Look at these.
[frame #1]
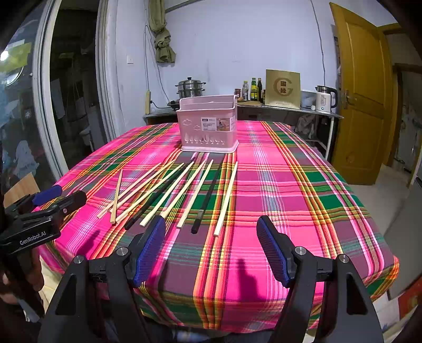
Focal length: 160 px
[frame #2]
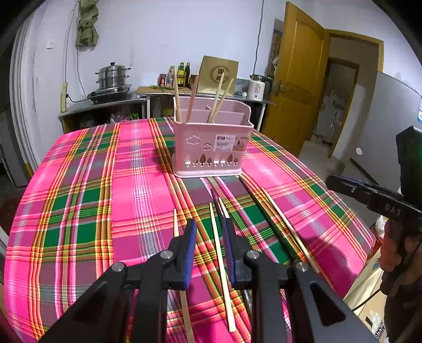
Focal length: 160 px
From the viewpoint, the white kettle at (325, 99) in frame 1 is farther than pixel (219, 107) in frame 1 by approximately 22.8 inches.
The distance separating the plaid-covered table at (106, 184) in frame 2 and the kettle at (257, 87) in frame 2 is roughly 54.1 inches.
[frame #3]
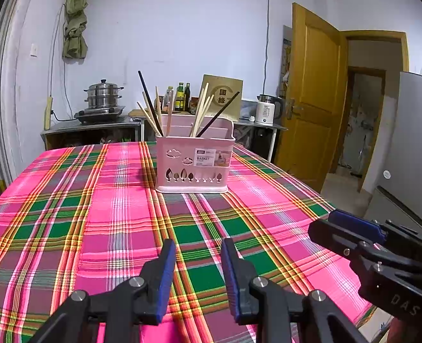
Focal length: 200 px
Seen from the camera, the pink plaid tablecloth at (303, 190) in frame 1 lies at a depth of 9.7 inches.
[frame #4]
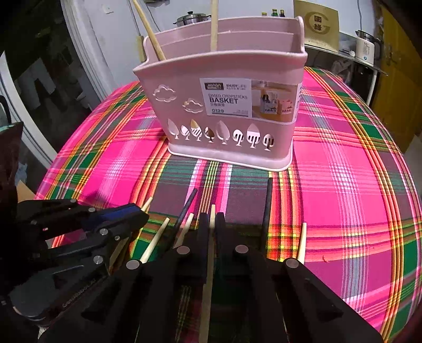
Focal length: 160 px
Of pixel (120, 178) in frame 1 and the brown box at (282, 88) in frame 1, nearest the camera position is pixel (120, 178) in frame 1.
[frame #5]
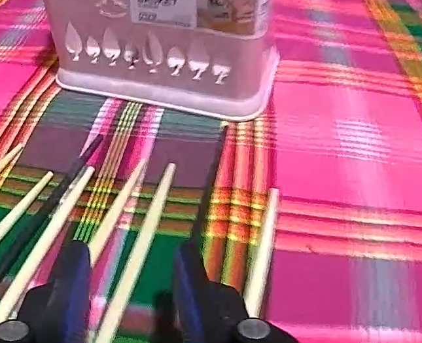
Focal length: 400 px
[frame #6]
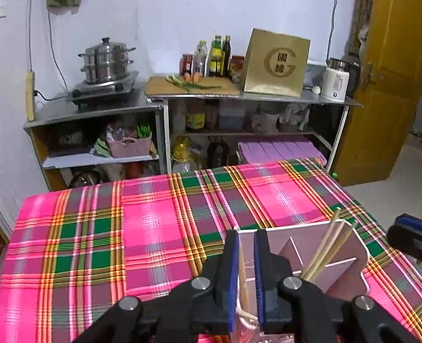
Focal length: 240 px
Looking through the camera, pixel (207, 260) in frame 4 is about 2.9 inches away.
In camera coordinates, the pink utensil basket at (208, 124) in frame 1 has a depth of 14.8 inches.
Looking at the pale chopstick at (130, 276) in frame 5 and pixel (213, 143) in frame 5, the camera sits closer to the pale chopstick at (130, 276) in frame 5.
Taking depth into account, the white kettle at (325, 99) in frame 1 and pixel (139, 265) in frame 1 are 58.7 inches apart.
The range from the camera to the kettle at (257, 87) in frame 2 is 46.7 inches.
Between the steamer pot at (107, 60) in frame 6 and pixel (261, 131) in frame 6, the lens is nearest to the steamer pot at (107, 60) in frame 6.
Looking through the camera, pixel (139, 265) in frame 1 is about 2.6 inches away.
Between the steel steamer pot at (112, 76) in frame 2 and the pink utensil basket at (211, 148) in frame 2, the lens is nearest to the pink utensil basket.
